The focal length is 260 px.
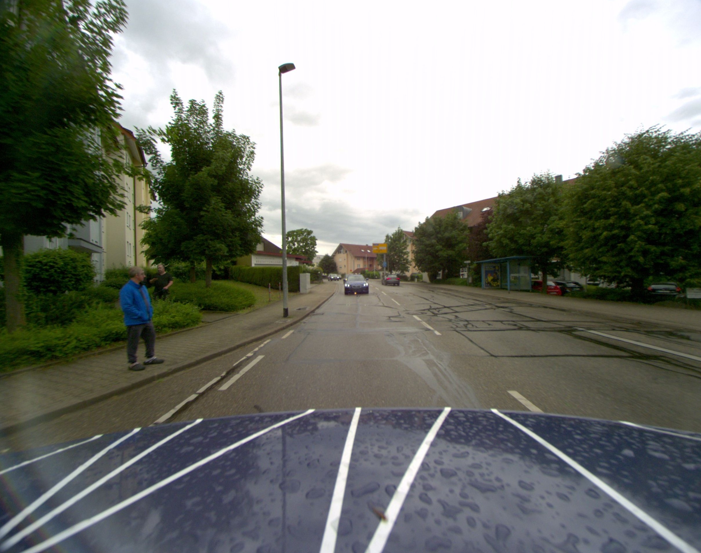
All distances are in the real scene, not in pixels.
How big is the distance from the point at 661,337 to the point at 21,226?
14.8 m

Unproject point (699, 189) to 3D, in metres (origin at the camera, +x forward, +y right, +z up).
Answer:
(9.32, 12.89, 3.22)

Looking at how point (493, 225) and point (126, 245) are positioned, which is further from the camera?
point (126, 245)

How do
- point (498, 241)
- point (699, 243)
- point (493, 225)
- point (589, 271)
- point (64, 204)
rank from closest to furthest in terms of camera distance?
point (64, 204), point (699, 243), point (589, 271), point (498, 241), point (493, 225)

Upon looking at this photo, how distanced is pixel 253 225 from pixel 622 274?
1567 centimetres

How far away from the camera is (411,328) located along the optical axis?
863cm

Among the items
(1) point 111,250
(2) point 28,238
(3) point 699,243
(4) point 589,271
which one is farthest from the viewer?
(1) point 111,250

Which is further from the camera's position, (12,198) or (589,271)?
(589,271)

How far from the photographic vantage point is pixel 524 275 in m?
18.0

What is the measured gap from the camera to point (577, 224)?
12314 millimetres

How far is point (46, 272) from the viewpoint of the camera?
724cm

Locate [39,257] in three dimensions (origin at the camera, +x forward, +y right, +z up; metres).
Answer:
(7.48, -8.44, 0.52)

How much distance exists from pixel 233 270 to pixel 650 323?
38.6 m

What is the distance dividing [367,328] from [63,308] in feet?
24.8

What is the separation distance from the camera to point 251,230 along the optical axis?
450 inches

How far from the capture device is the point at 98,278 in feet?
27.9

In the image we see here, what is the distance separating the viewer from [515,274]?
678 inches

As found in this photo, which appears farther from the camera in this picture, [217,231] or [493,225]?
[493,225]

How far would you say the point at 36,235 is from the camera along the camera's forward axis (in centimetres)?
507

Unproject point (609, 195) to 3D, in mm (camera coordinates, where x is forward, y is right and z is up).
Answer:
(10633, 10762, 3362)

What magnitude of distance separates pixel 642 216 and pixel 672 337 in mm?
5378

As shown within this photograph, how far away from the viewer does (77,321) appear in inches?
262

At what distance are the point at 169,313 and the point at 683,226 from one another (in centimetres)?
1766
